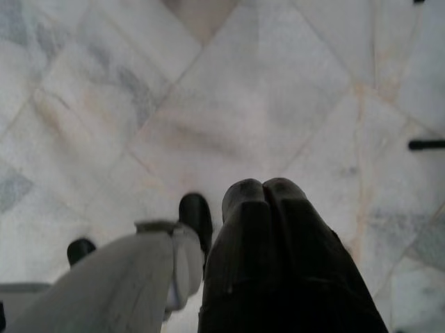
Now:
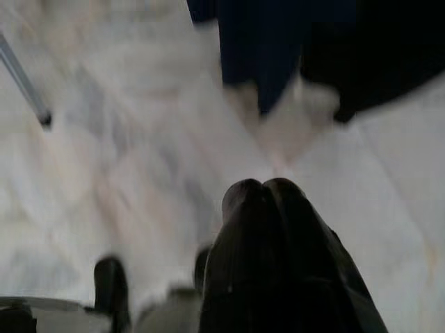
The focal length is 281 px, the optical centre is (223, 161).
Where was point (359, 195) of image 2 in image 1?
[286, 54]
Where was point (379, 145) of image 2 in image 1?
[299, 2]
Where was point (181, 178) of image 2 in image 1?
[114, 69]
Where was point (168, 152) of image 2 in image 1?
[97, 47]
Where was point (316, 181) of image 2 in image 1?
[244, 47]
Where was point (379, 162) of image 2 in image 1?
[301, 18]
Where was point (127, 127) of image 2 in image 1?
[51, 31]
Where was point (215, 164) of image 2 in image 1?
[144, 49]
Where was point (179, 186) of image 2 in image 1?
[113, 77]
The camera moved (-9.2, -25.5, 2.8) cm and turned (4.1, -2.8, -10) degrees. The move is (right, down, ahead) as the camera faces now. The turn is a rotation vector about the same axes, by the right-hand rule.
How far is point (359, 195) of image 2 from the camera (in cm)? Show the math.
Match in image 1: (286, 54)
Lens distortion: small
With the camera's turn undone = (286, 54) rotated by (-4.1, 2.8, 10) degrees = (315, 89)
Shift in y = 89 - 195 = -106 px
Pixels from centre = 89 - 161 = -72 px
Depth = (focal length * move down - pixels from centre * move ahead) / shift = (281 * (-25.5) - (-72) * 2.8) / (-106) = (-7165.5 - (-201.6)) / (-106) = -6963.9 / (-106) = 65.7 cm
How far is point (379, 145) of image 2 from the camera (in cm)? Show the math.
Match in image 1: (299, 2)
Lens distortion: small
With the camera's turn undone = (299, 2) rotated by (-4.1, 2.8, 10) degrees = (335, 41)
Shift in y = 41 - 145 = -104 px
Pixels from centre = 41 - 161 = -120 px
Depth = (focal length * move down - pixels from centre * move ahead) / shift = (281 * (-25.5) - (-120) * 2.8) / (-104) = (-7165.5 - (-336)) / (-104) = -6829.5 / (-104) = 65.7 cm
